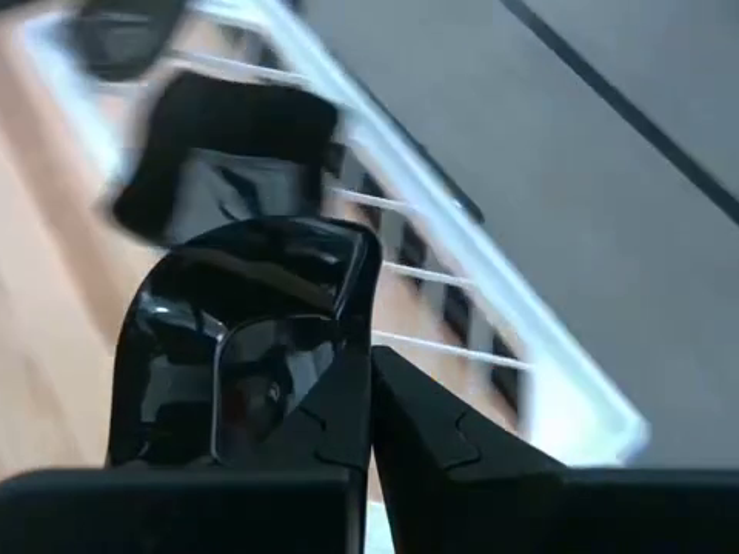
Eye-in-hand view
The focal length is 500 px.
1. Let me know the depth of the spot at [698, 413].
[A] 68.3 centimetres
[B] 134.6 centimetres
B
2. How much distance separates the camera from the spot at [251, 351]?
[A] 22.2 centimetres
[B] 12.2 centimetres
B
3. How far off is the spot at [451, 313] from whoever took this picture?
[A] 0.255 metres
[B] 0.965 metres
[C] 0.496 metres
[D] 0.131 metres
A
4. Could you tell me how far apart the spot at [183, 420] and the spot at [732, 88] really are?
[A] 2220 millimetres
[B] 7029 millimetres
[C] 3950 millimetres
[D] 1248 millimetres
A
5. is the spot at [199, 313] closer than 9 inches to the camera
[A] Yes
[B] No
A
